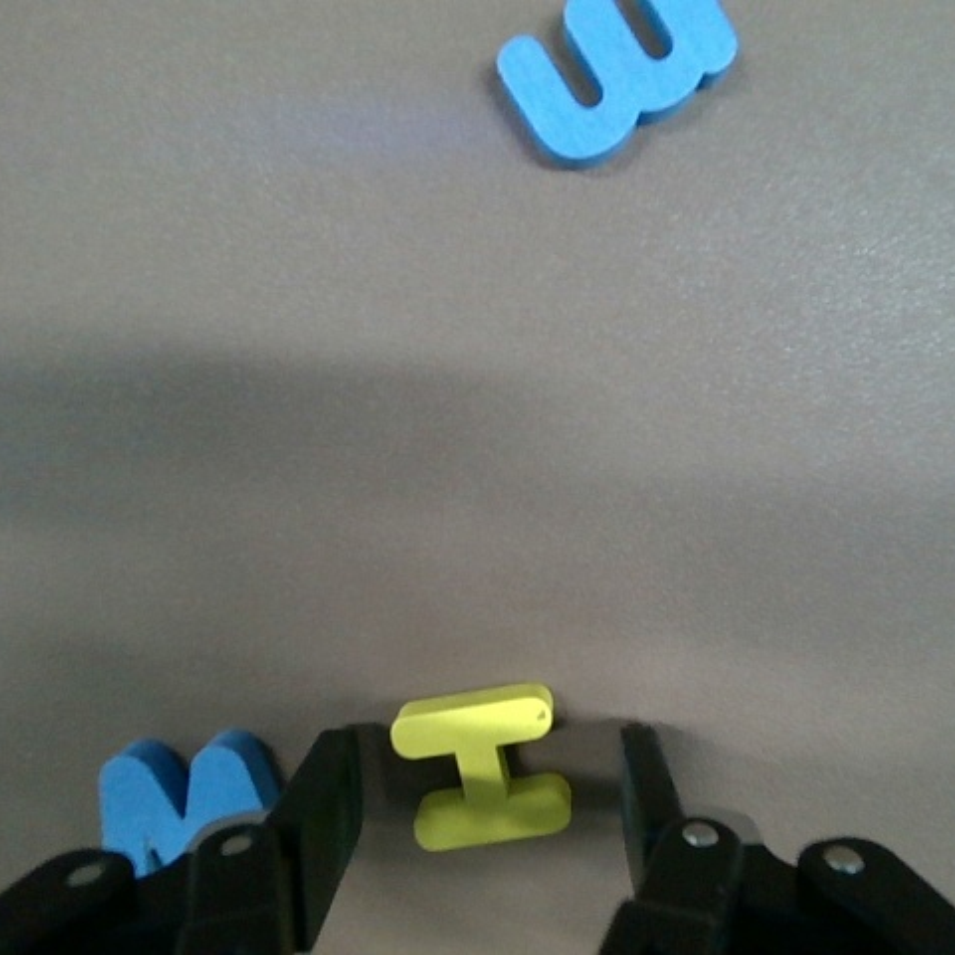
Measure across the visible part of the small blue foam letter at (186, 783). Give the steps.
Physical size ~ 3.5 cm
Edges: (104, 829), (259, 743)
Size in the image = sqrt((259 - 104)**2 + (829 - 743)**2) = 177 px
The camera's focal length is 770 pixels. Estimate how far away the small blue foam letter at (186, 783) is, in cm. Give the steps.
Distance from the camera = focal length * physical size / size in the image = 770 * 3.5 / 177 = 15.2 cm
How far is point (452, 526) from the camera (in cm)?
15.1
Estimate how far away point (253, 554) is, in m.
0.153
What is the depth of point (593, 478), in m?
0.148
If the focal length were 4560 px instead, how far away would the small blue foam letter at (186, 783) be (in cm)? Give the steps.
Distance from the camera = focal length * physical size / size in the image = 4560 * 3.5 / 177 = 90.2 cm
